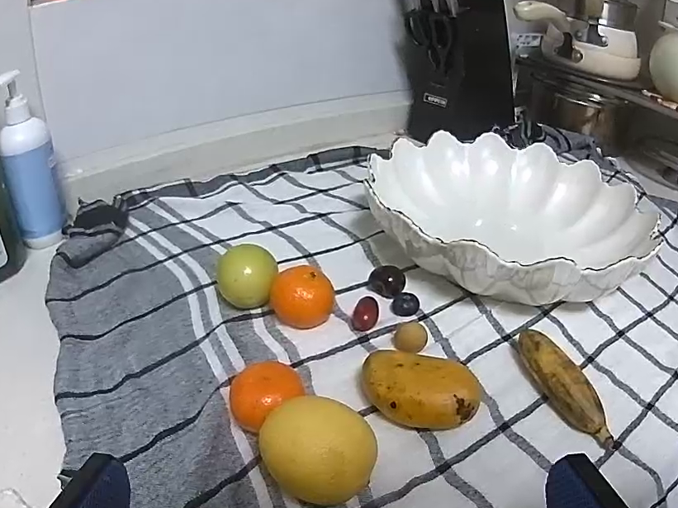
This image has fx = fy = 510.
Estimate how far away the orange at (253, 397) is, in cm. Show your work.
Real size: about 4.4 cm
Endpoints: (232, 414), (291, 368)
Apparent size = sqrt((291 - 232)^2 + (414 - 368)^2) = 75 px
Depth = focal length * real size / apparent size = 510 * 4.4 / 75 = 29.9 cm
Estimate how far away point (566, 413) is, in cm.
30.2
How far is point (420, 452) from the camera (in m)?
0.291
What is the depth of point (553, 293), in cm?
36.1
